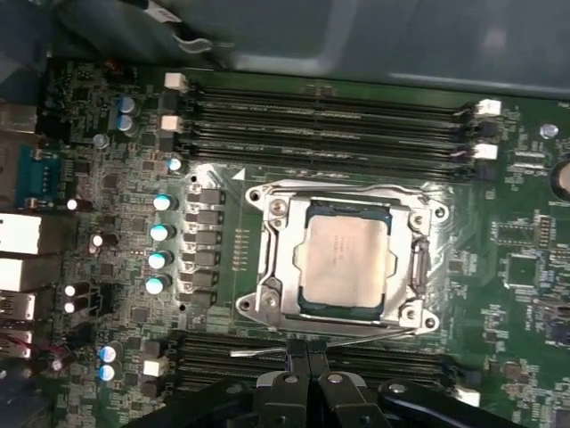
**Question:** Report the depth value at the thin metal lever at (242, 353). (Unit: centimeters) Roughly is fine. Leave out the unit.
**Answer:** 18

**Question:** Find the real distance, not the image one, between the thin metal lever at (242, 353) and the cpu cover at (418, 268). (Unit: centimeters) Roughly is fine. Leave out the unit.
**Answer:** 10

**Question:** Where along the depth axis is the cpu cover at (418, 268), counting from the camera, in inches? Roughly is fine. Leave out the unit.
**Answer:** 7

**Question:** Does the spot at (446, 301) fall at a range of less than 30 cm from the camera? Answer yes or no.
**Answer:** Yes

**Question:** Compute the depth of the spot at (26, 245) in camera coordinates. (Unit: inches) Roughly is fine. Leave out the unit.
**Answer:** 6

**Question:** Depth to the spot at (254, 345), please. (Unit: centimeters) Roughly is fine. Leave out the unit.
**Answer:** 18

